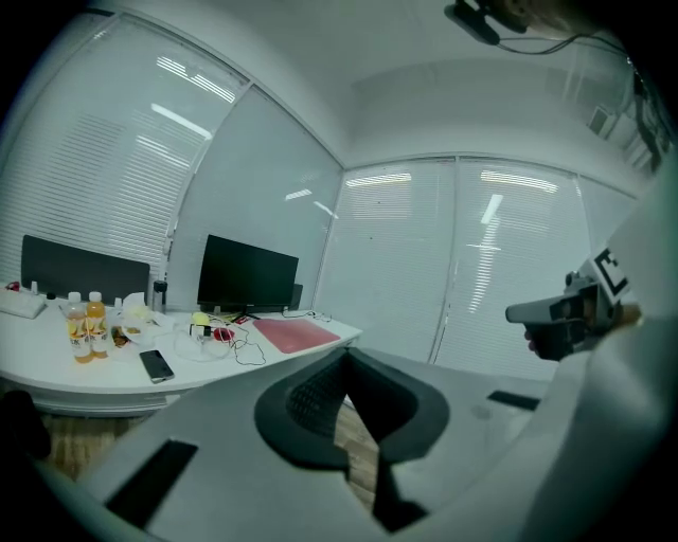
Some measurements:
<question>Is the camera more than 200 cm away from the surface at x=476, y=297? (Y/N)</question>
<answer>N</answer>
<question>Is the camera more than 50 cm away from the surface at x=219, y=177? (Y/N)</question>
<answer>Y</answer>
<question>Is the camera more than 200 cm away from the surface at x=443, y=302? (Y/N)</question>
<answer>N</answer>
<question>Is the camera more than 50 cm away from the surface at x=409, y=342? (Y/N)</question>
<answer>Y</answer>
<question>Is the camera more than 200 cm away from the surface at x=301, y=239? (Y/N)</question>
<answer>N</answer>
